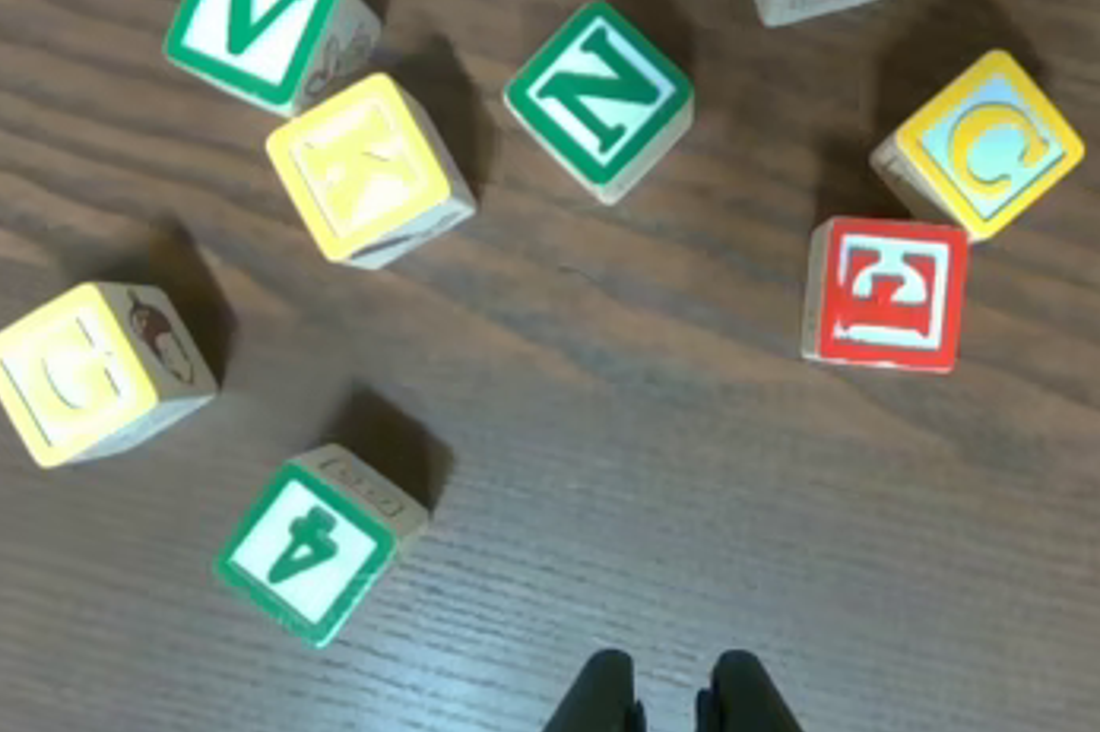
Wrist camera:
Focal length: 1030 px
Interpolating halfway from the wooden block located at <96, 372> toward the green-framed cube located at <597, 96>, is the new point to the right or left of where you started?
Answer: right
Suppose the picture is rotated 270 degrees clockwise. Is the wooden block located at <96, 372> then in the top or bottom half?
Answer: bottom
Would swinging the camera right bring the red-edged block located at <886, 296> closer to the middle of the image?
Answer: yes
Turning the image 90 degrees counterclockwise, in which half would the red-edged block located at <886, 296> land, bottom or top?
Answer: top
